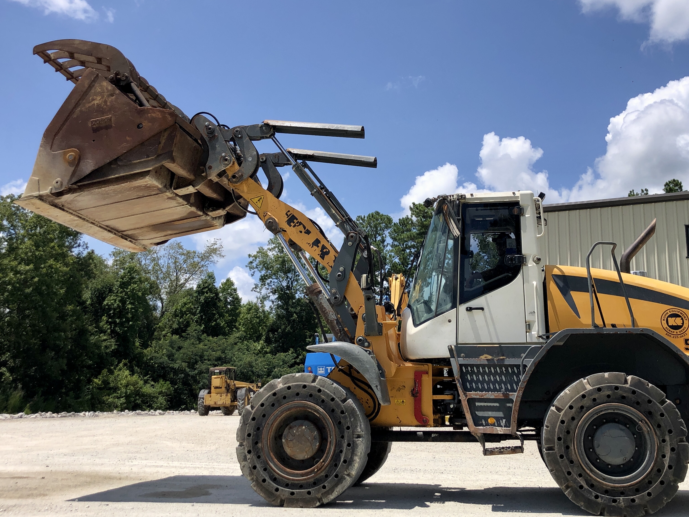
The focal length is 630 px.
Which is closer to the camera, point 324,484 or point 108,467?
point 324,484

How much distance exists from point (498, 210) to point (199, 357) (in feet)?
136

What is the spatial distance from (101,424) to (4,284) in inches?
795

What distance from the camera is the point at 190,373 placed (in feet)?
147

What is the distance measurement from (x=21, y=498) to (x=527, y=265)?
20.4ft

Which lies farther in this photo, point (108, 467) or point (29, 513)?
point (108, 467)

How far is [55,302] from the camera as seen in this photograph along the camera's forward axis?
3768 cm

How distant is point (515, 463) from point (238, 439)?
610cm

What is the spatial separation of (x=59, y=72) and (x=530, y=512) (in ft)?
22.7

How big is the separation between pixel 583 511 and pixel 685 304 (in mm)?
2373

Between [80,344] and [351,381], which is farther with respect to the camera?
[80,344]

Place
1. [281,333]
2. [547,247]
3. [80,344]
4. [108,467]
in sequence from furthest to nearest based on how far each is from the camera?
[281,333] → [80,344] → [547,247] → [108,467]

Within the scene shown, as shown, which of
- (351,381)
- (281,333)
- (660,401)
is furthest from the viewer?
(281,333)

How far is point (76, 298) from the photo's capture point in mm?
40238

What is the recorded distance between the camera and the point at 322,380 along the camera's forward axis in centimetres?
690

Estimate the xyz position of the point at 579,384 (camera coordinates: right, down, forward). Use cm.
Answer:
(237, 127, 632)

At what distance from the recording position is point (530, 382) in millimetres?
6882

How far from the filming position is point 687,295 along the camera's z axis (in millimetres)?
6552

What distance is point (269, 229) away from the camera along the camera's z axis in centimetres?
796

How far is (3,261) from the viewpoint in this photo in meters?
36.3

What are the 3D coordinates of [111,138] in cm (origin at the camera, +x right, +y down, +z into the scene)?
(-251, -130, 695)

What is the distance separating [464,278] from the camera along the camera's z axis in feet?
22.8

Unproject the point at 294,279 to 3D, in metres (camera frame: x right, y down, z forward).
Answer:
(-4.56, 1.87, 59.28)
